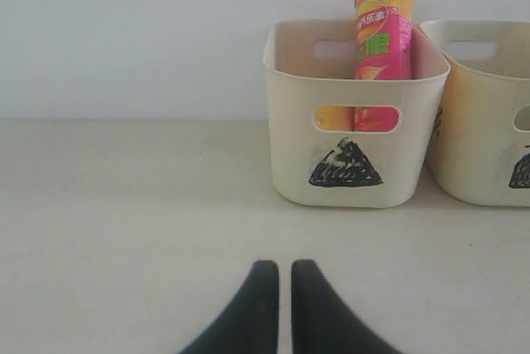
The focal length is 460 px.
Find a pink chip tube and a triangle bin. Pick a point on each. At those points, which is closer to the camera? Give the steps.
Pink chip tube: pixel (384, 38), depth ≈ 54.1 cm
Triangle bin: pixel (290, 159), depth ≈ 47.1 cm
Depths: 47.1 < 54.1
Answer: triangle bin
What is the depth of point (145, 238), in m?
0.460
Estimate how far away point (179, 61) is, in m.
0.661
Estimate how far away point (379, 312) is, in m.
0.375
